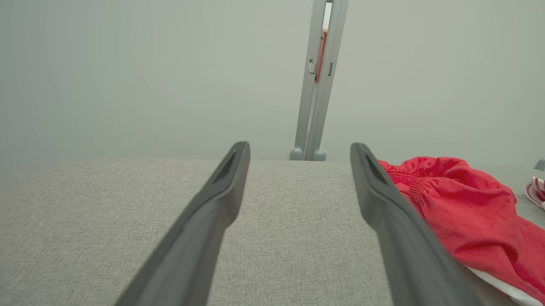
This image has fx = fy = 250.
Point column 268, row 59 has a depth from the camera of 25.1 inches.
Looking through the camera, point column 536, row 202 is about 14.7 inches away.
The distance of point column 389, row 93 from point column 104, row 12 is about 29.6 inches.
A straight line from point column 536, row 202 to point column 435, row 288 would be 20.3 inches long.
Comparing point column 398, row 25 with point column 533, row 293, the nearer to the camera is point column 533, row 293.
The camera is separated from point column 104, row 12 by 21.9 inches.
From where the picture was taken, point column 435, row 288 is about 2.1 inches away.
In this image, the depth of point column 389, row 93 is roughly 27.6 inches.
